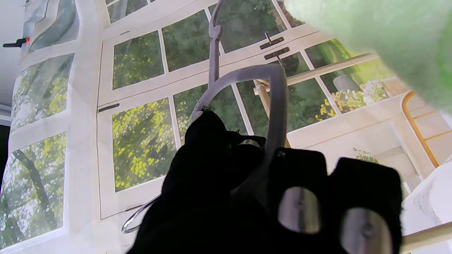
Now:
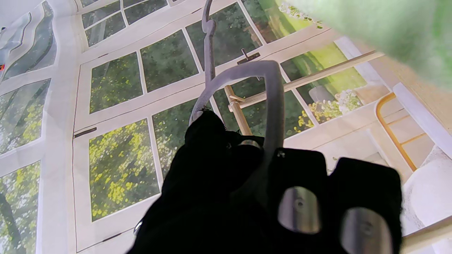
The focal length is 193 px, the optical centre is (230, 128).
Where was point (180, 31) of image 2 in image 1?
[202, 11]
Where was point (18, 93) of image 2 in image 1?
[43, 66]
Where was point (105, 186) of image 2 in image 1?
[127, 160]
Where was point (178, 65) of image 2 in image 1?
[199, 46]
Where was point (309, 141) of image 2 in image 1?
[331, 131]
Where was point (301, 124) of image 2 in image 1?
[322, 112]
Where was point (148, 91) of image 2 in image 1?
[169, 70]
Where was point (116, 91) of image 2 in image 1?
[138, 69]
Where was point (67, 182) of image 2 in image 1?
[91, 154]
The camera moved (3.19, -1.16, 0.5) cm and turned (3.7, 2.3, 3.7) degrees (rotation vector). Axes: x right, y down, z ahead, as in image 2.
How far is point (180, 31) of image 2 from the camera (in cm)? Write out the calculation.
In image 1: (202, 11)
Lens distortion: small
With the camera's turn undone = (202, 11) rotated by (-3.7, -2.3, -3.7) degrees = (188, 29)
Parallax in x = 188 − 180 = 8 px, too small to triangulate
Depth by eye ≈ 67.9 cm
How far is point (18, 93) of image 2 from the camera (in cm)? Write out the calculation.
In image 1: (43, 66)
Lens distortion: too large to triangulate
Depth by eye ≈ 66.0 cm
